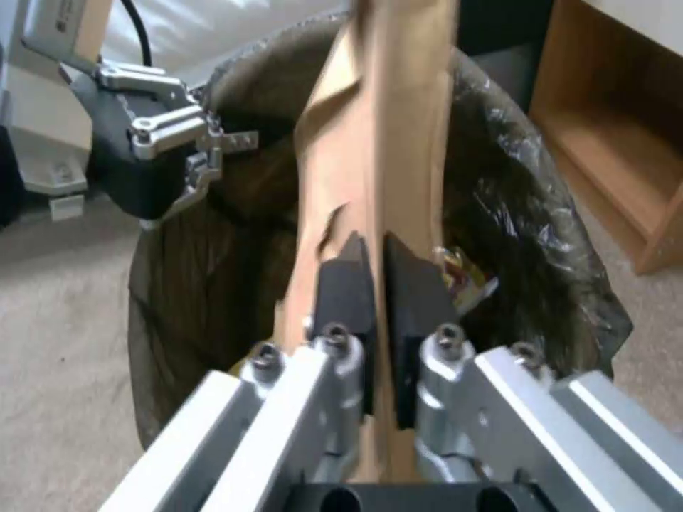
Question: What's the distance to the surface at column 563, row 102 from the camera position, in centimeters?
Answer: roughly 87 centimeters

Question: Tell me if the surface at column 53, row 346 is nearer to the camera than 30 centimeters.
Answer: no

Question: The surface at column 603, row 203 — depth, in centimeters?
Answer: roughly 73 centimeters

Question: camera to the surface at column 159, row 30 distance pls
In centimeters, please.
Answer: roughly 63 centimeters

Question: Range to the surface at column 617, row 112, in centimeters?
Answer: roughly 83 centimeters

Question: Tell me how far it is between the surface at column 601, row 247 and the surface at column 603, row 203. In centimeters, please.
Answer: roughly 9 centimeters

